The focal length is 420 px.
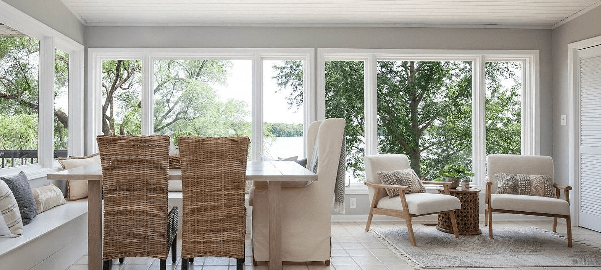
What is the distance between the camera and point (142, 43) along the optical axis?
16.4 feet

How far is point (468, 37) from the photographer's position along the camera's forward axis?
519 cm

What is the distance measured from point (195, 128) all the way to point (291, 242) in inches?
91.5

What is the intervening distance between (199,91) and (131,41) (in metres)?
0.99

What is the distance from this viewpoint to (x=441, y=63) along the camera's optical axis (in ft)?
17.3

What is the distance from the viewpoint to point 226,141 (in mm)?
2723

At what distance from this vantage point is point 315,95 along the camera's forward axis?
16.6ft

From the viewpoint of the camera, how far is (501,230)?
458 cm

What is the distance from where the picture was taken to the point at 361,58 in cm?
520

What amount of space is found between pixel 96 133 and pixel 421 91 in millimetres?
4019

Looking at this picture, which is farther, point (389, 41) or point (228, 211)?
point (389, 41)

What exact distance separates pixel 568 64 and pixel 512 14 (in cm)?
91

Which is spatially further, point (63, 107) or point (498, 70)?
point (498, 70)

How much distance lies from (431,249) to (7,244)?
3.20m

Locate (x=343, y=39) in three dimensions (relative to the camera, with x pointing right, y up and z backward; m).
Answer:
(0.52, 1.16, -5.09)

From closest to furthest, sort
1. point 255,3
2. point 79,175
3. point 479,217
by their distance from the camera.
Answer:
point 79,175, point 255,3, point 479,217

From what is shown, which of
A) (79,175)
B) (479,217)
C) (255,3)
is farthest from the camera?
(479,217)

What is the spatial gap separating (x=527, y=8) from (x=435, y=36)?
1.01 meters

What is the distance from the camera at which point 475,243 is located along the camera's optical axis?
13.1 feet

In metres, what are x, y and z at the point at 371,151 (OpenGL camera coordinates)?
(0.88, -0.21, -5.17)

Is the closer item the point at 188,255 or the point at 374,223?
the point at 188,255

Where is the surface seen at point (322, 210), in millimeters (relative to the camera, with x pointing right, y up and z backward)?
(171, -603, -3324)

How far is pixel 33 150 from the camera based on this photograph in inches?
153
